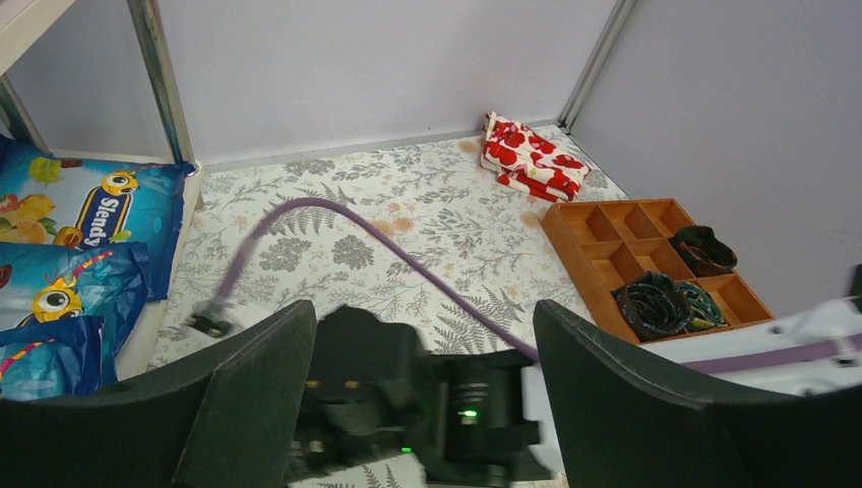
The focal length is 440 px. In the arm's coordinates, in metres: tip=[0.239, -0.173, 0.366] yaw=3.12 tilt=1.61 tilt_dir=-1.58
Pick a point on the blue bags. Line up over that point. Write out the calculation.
Blue bags: at (71, 254)
Going straight down, the gripper lands: below the picture
Offset right in the picture ≈ -0.280 m
Offset up in the picture ≈ 0.171 m
Picture right, in the arm's axes = (cos(yaw), sin(yaw)) = (cos(3.12), sin(3.12)) = (-1.000, 0.022)
Picture up, in the arm's axes = (-sin(yaw), cos(yaw)) = (-0.022, -1.000)
Move = offset right × picture right + offset up × picture up = -0.280 × (-1.000, 0.022) + 0.171 × (-0.022, -1.000) = (0.276, -0.177) m
New position = tip + move = (0.239, -0.173) + (0.276, -0.177) = (0.515, -0.350) m
Distance to move = √(0.276² + (-0.177)²) = 0.328 m
Lined up before moving (within 0.02 m)? 0.328 ≥ 0.02, so no
